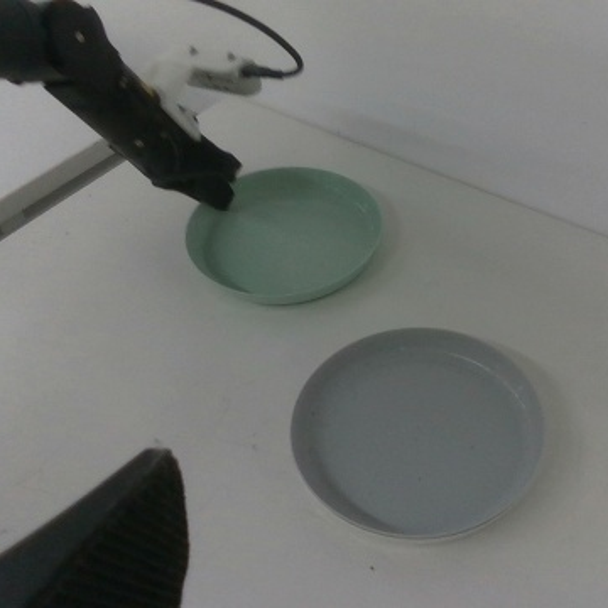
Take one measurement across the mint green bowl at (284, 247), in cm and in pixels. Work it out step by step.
True span ≈ 18.1 cm
Opposite edges: (186, 235), (379, 235)
Apparent span = 379 - 186 = 193 px
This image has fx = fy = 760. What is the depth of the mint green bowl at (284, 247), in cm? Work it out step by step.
Depth = focal length · true span / apparent span = 760 · 18.1 / 193 = 71.3 cm
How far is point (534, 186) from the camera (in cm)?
73.8
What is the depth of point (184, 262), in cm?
72.5
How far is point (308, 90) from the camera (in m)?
0.861
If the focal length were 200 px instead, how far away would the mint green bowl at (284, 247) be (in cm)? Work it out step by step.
Depth = focal length · true span / apparent span = 200 · 18.1 / 193 = 18.8 cm
